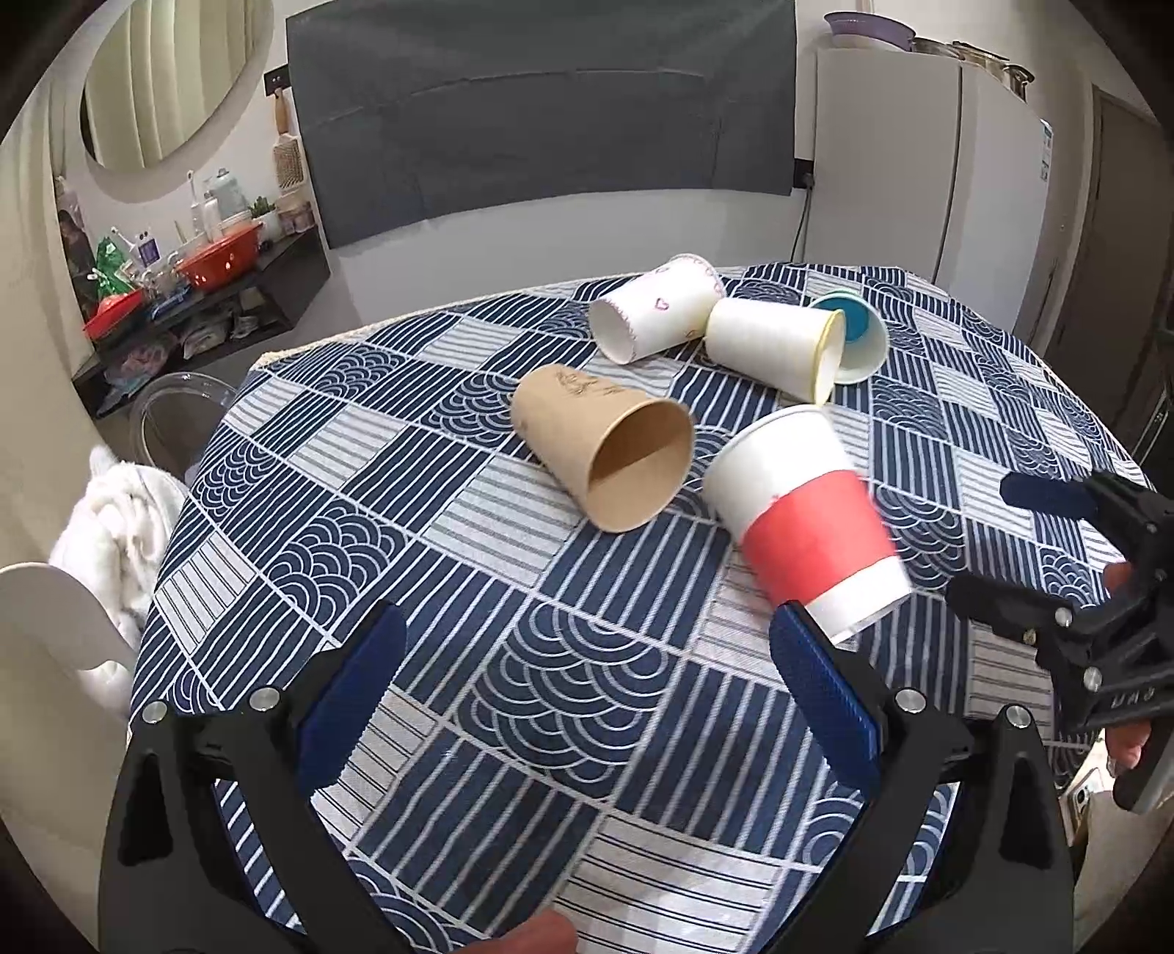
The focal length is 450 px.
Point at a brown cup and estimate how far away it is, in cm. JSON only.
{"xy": [629, 485], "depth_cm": 24.7}
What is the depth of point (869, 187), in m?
0.751
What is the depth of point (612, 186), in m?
0.867
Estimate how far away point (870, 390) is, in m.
0.311
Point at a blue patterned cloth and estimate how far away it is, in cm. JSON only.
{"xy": [588, 737], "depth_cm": 15.7}
